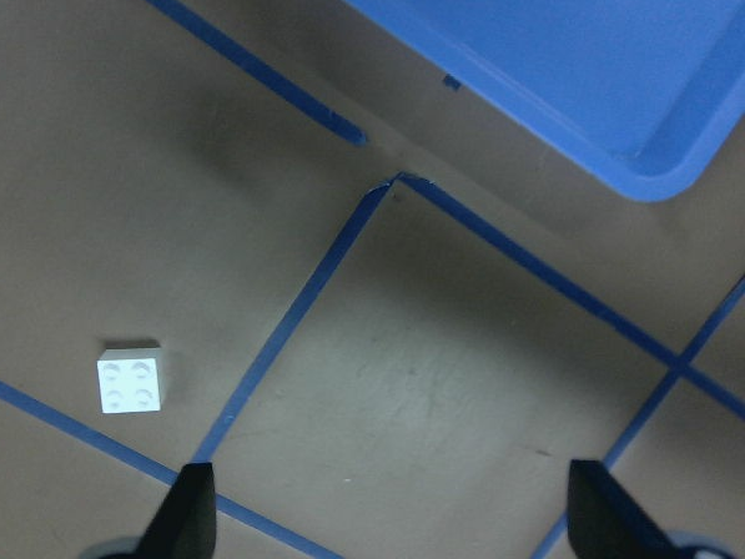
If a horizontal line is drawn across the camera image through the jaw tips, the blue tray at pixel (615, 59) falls above it.
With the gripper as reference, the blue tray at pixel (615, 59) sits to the right.
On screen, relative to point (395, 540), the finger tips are higher.
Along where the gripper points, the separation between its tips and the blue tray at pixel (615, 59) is 165 mm.
